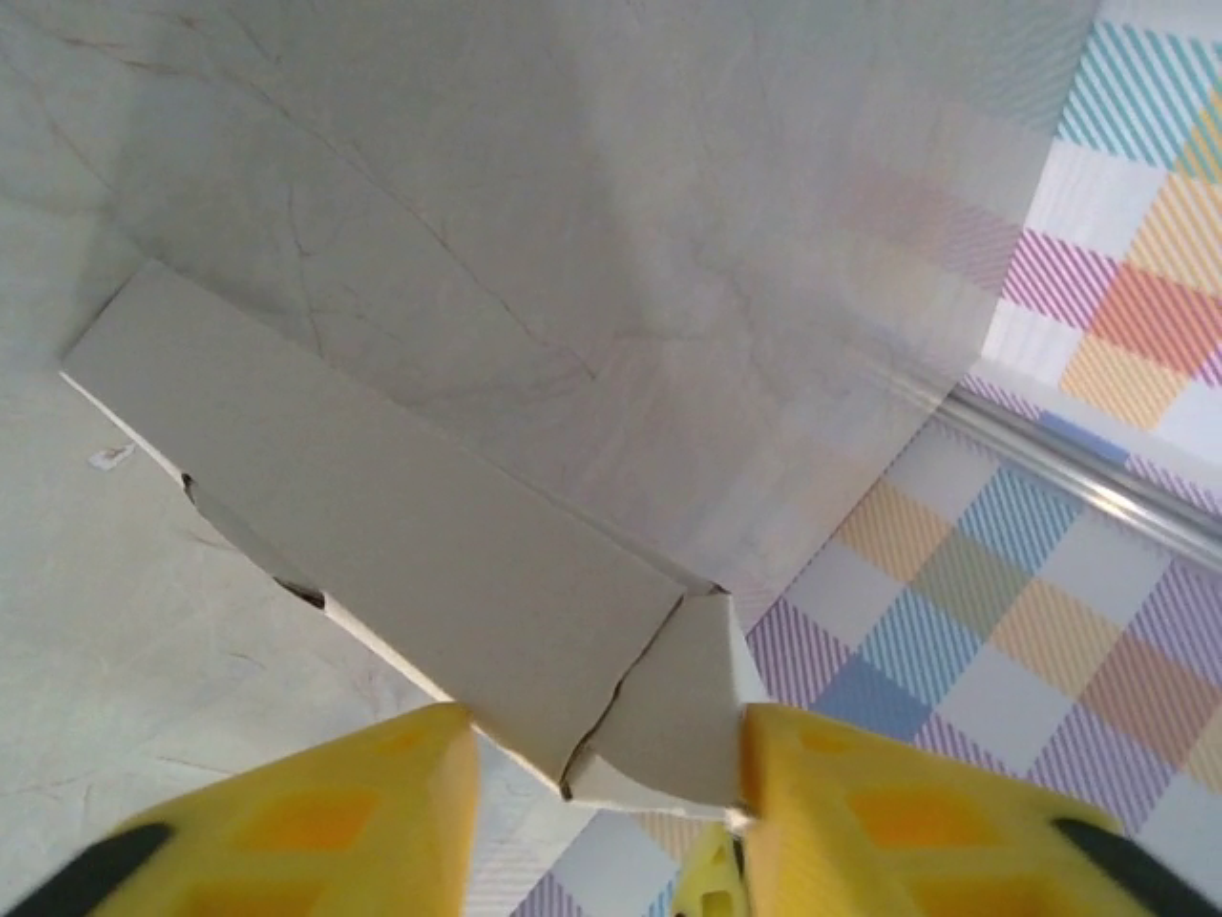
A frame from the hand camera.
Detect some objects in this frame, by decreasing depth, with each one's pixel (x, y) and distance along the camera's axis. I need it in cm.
plaid checkered cloth: [970, 608], 74.2 cm
metal rod: [1161, 516], 72.1 cm

